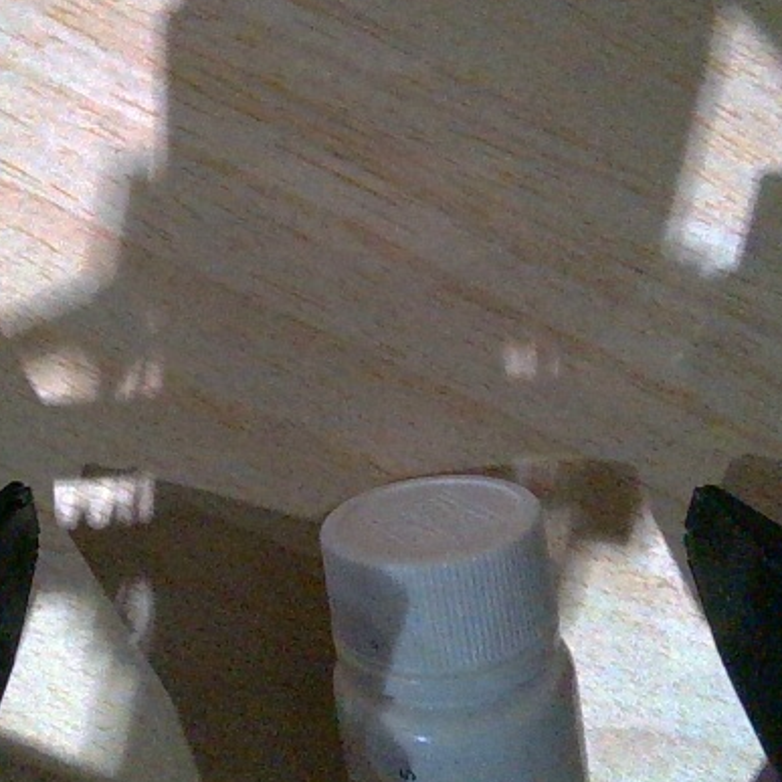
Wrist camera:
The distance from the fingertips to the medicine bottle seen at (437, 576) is 0.013 metres.
